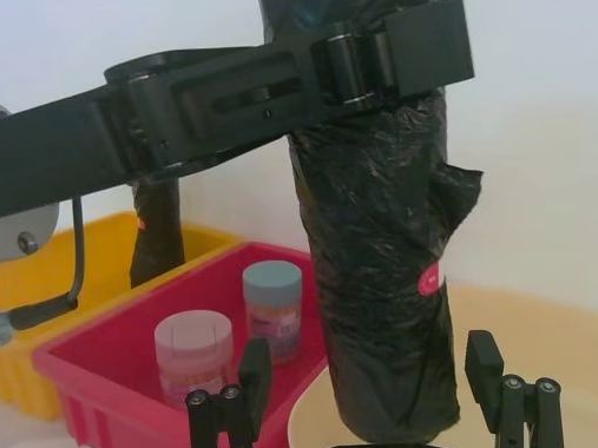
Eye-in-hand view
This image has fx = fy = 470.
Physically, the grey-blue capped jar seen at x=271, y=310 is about 85 mm in length.
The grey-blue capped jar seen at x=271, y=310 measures 45 mm across.
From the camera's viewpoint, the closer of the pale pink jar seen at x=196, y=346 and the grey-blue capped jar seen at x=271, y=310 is the pale pink jar.
